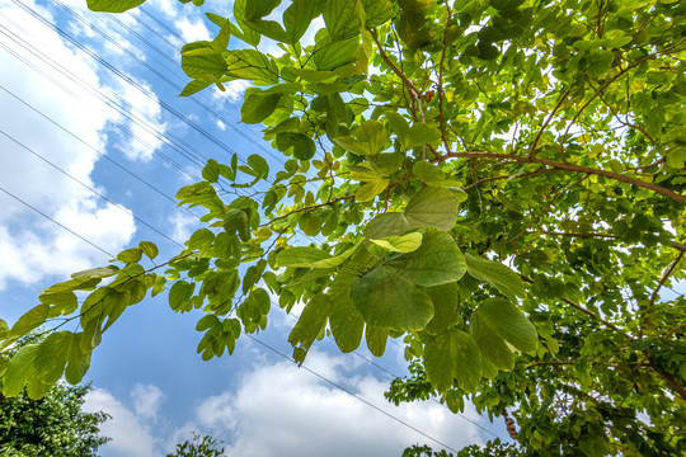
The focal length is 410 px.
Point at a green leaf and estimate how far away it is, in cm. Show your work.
Location: (417, 215)
Endpoints: (365, 232), (457, 201)
Apparent span = sqrt((457 - 365)^2 + (232 - 201)^2) = 97 px
Physical span: about 11.3 cm
Depth = focal length * physical span / apparent span = 410 * 11.3 / 97 = 47.8 cm
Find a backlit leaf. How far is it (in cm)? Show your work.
Location: (496, 276)
Endpoints: (465, 257), (525, 292)
Apparent span = sqrt((525 - 465)^2 + (292 - 257)^2) = 69 px
Physical span: about 7.9 cm
Depth = focal length * physical span / apparent span = 410 * 7.9 / 69 = 46.9 cm
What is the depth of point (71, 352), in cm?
65.9
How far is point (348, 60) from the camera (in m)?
0.55
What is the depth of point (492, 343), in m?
0.53
